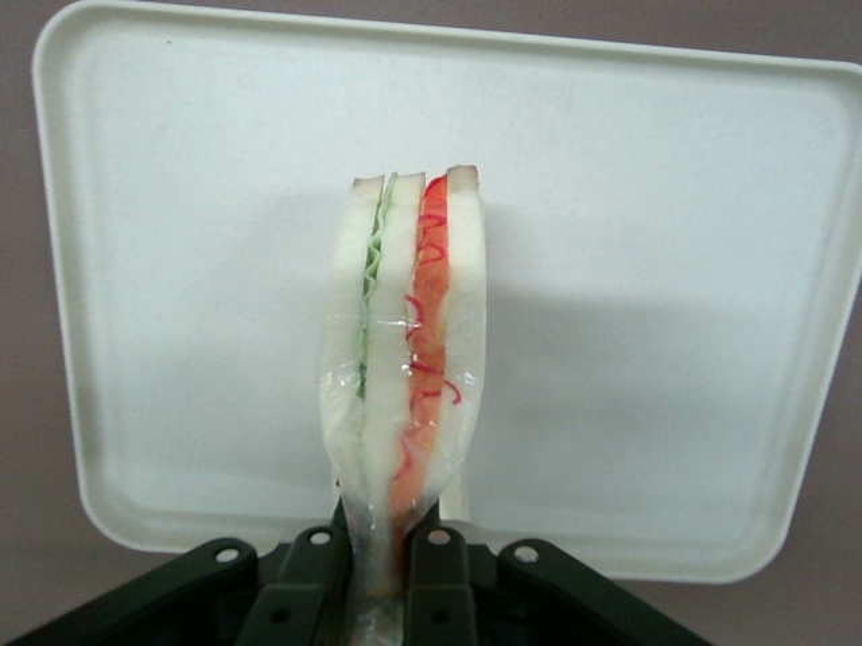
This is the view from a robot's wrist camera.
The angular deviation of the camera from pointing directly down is 14°.
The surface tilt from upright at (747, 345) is 90°.
